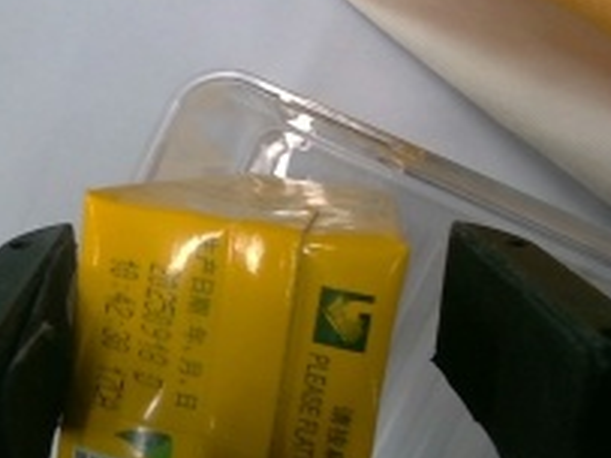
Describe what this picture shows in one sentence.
A yellow carton with printed text sits in a clear plastic tray on a pale surface, between two dark gripper fingers.

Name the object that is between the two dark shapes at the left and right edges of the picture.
It is a yellow carton with printed text on it.

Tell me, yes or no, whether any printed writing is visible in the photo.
Yes, there is.

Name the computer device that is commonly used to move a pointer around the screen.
A mouse.

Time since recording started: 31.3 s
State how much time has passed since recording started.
31.3 seconds have passed since recording started.

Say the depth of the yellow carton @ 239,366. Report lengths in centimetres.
Maybe 7 centimetres.

